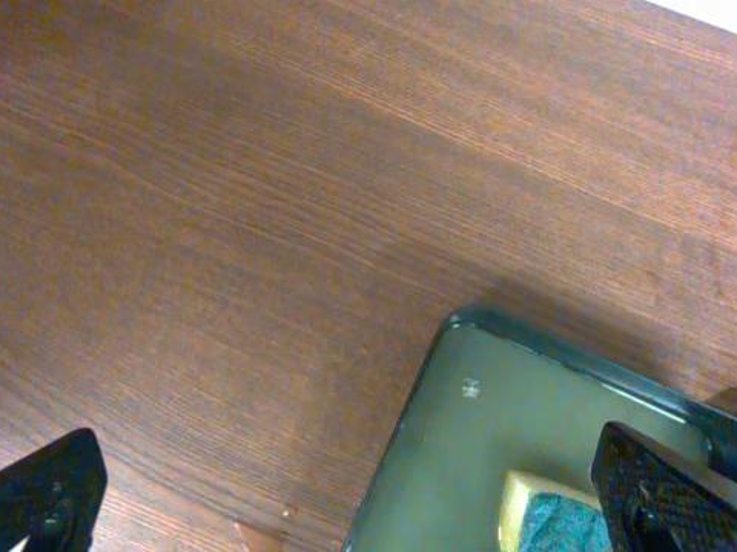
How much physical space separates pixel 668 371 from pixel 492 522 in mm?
141

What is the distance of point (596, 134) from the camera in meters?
0.33

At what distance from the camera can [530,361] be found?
0.30 m

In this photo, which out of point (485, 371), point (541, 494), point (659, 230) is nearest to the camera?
point (541, 494)

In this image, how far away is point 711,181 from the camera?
328mm

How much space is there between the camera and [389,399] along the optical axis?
0.30m

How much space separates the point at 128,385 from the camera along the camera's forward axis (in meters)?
0.29

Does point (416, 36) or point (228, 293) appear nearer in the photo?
point (228, 293)

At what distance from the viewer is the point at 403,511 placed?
0.29m

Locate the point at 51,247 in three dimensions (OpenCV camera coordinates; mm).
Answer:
(-199, -18, 304)

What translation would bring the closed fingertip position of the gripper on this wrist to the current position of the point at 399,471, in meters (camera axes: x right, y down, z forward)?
(0.022, 0.080, 0.194)

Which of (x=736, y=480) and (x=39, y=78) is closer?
(x=736, y=480)

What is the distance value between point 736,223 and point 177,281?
356 millimetres

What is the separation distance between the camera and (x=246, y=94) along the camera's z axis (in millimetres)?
325

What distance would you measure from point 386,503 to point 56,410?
0.20m

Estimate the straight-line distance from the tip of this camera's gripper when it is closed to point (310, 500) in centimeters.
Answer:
21.9

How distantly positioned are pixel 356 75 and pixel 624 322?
9.14 inches

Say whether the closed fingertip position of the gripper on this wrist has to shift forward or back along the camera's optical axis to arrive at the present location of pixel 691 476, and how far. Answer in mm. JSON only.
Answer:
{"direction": "back", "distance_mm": 23}

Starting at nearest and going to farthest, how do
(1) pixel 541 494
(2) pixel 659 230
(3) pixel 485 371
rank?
(1) pixel 541 494 → (3) pixel 485 371 → (2) pixel 659 230

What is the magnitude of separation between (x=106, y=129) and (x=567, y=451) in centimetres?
35.0

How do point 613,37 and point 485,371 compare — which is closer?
point 485,371

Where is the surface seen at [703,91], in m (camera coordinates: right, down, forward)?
(0.224, -0.123, 0.337)

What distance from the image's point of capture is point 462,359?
0.30m

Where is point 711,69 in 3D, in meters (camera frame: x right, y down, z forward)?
(0.230, -0.139, 0.339)

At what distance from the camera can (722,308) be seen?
315mm

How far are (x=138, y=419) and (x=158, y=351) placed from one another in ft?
0.14

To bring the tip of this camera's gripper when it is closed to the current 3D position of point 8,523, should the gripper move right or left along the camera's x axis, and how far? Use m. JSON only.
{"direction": "left", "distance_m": 0.047}
